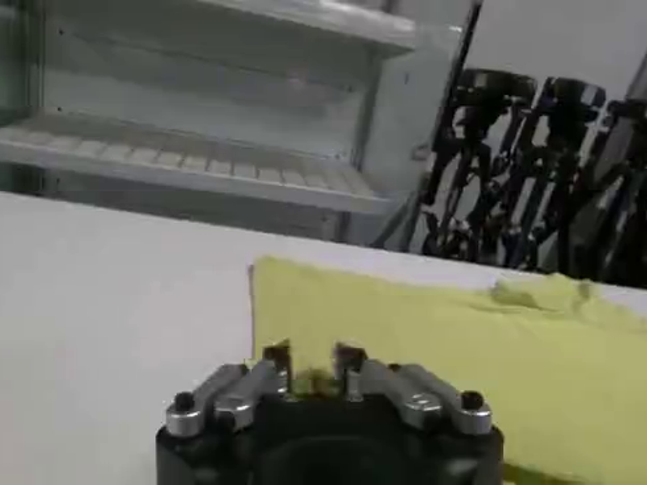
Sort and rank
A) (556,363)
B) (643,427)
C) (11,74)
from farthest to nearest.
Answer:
1. (11,74)
2. (556,363)
3. (643,427)

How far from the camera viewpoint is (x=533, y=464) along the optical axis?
0.263 metres

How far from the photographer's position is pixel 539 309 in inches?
18.90

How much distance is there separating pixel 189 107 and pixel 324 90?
388mm

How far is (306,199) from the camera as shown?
0.971m

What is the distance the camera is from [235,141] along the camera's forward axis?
1.251 meters

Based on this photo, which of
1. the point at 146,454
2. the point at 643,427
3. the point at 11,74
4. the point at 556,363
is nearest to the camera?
the point at 146,454

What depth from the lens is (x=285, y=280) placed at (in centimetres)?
40.7

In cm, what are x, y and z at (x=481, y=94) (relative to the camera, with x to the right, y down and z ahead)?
(38.9, -36.7, 111.1)

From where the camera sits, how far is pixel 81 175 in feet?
3.833

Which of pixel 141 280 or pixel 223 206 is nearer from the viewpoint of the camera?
pixel 141 280

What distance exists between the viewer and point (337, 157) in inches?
52.04

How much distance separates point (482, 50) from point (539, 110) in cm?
45.3

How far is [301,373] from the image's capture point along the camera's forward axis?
11.46 inches

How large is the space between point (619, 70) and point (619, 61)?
32mm

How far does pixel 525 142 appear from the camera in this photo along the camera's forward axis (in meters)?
1.179

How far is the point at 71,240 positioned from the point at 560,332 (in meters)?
0.474

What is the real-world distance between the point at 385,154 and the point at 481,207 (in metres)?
0.264

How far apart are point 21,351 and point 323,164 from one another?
1.049 metres

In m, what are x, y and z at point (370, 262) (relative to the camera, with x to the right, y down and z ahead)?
(0.052, 0.023, 0.497)

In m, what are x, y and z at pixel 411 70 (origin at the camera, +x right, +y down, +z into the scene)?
(0.197, -0.388, 1.003)

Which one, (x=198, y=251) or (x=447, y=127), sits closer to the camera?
(x=198, y=251)

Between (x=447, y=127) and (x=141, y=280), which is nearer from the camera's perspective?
(x=141, y=280)
